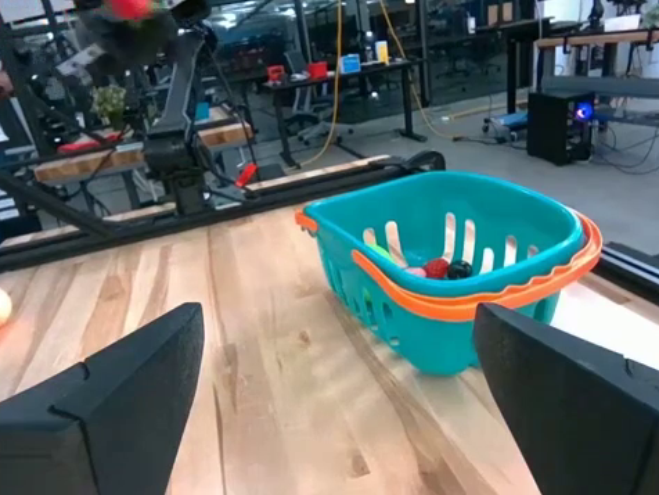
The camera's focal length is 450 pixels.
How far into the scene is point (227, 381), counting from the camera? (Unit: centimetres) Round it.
36
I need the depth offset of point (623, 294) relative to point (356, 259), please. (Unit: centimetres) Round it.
8
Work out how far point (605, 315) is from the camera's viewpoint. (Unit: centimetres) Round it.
38
